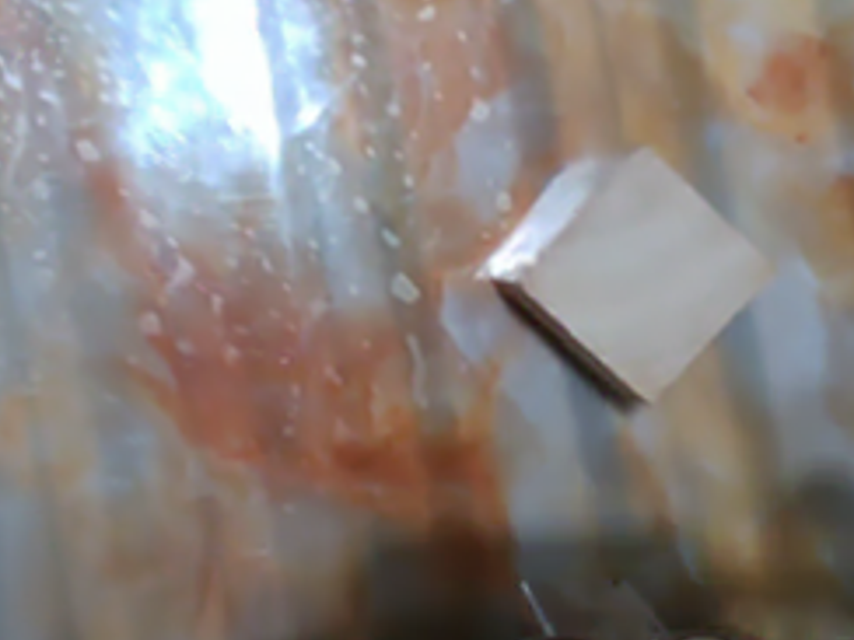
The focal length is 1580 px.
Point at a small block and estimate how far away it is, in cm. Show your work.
Pixel: (621, 264)
Endpoints: (556, 341), (696, 193)
Size in the image = √((696 - 556)² + (341 - 193)²) = 204 px
Physical size ≈ 5.2 cm
Depth = focal length × physical size / size in the image = 1580 × 5.2 / 204 = 40.3 cm
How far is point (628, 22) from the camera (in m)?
0.457
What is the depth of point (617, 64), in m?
0.457
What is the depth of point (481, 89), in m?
0.456
